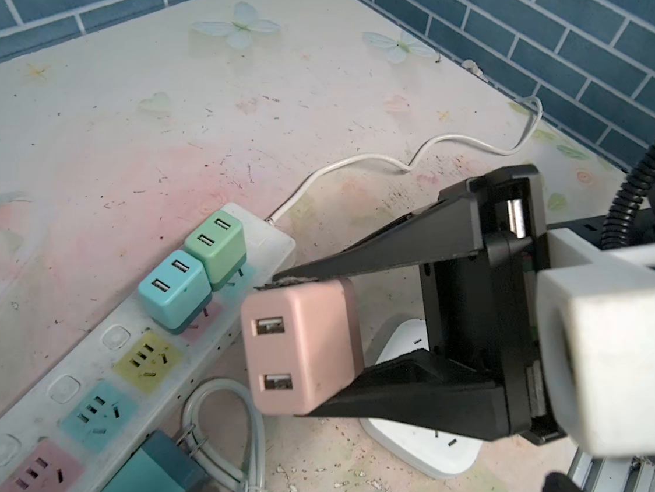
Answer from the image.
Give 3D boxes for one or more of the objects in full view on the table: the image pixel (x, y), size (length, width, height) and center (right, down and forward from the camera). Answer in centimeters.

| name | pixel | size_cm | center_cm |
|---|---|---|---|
| teal cube | [173, 293] | [4.3, 3.0, 7.8] | [-11.0, 4.6, 32.0] |

